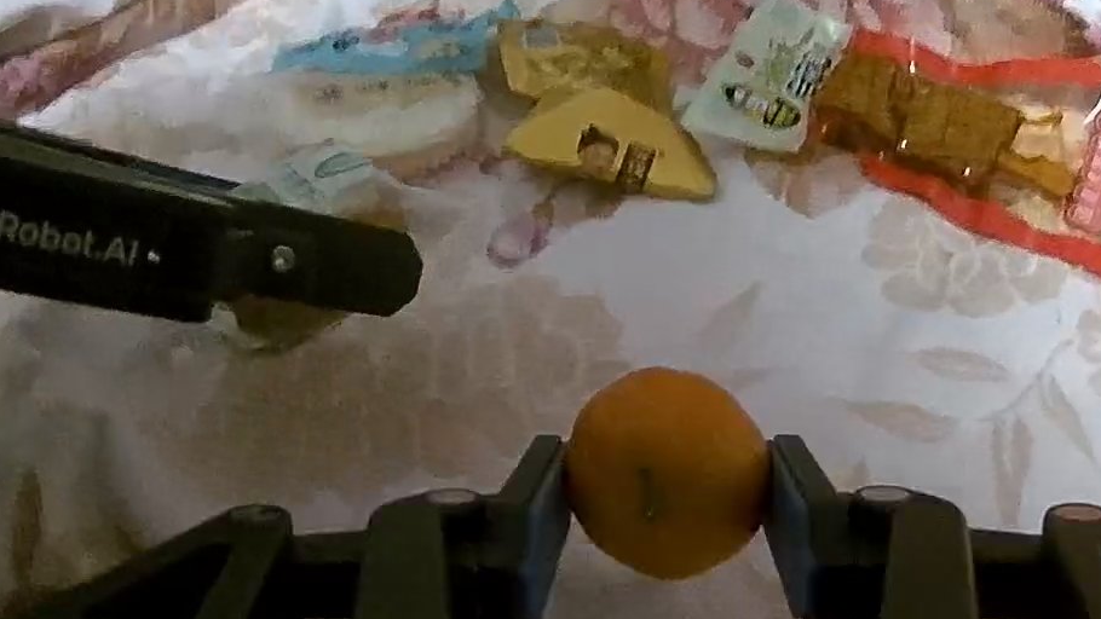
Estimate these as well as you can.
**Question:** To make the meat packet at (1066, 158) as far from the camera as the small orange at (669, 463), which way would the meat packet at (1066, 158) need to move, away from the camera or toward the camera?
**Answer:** toward the camera

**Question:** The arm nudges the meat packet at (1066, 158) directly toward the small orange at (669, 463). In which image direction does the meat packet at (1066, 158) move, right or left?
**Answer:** left

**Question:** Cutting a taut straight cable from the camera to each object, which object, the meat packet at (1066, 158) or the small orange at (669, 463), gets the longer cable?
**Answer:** the meat packet

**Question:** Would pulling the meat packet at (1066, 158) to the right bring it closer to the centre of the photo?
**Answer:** no

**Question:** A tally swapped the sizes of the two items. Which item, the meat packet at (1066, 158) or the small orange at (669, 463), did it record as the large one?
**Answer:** the small orange

